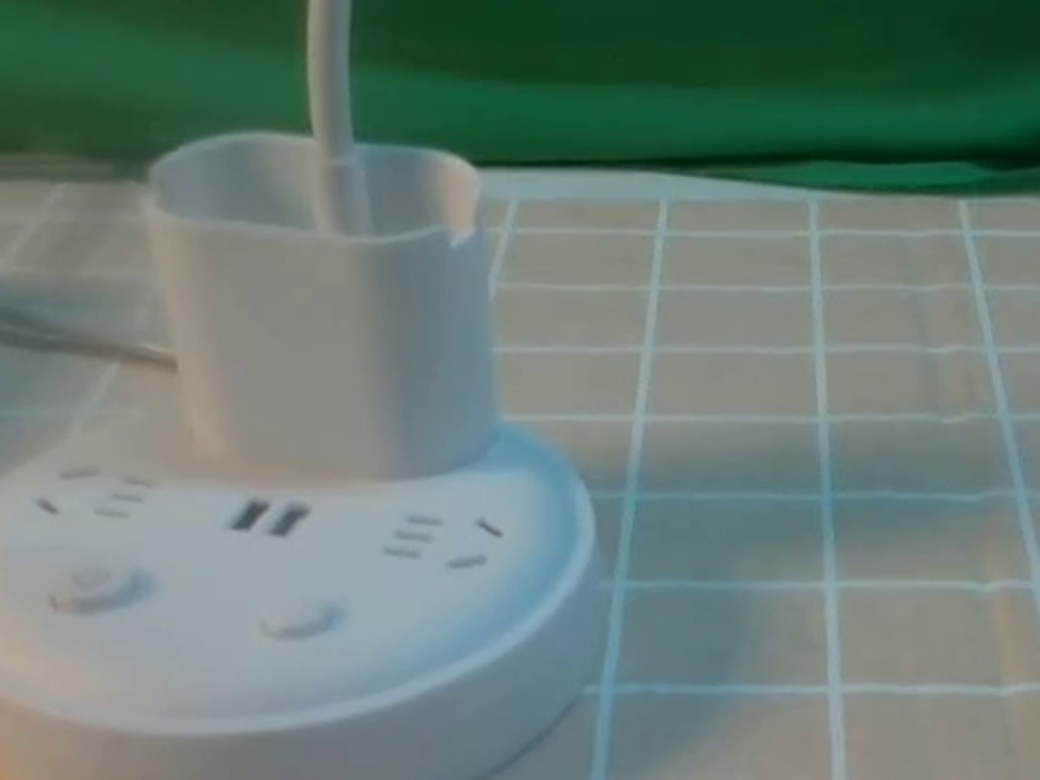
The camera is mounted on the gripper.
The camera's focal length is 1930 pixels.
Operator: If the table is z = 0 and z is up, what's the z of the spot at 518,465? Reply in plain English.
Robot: Measured up from the table, the spot at 518,465 is at 1.2 in.
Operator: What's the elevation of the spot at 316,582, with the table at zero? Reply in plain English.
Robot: Measured up from the table, the spot at 316,582 is at 1.2 in.
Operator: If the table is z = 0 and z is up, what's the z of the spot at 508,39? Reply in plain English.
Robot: Measured up from the table, the spot at 508,39 is at 1.6 in.
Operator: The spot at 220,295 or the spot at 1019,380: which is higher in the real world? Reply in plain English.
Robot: The one that's higher is the spot at 220,295.
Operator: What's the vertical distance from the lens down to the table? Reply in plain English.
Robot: The camera is 9.7 in above the table.
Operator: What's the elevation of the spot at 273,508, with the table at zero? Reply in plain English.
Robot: Relative to the table, the height of the spot at 273,508 is 1.2 in.
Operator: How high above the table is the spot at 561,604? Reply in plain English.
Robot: The spot at 561,604 is 1.0 in above the table.
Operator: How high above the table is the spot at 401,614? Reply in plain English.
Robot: The spot at 401,614 is 1.2 in above the table.
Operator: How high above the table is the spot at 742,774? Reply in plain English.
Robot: Relative to the table, the height of the spot at 742,774 is 0.0 in.
